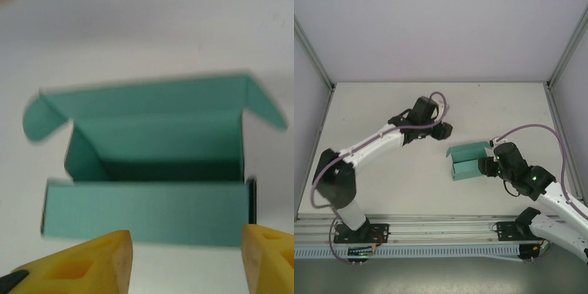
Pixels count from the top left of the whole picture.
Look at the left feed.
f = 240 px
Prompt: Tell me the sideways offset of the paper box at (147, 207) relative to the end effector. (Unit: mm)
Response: 21 mm left.

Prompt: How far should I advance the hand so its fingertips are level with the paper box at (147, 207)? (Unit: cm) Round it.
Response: Roughly 5 cm.

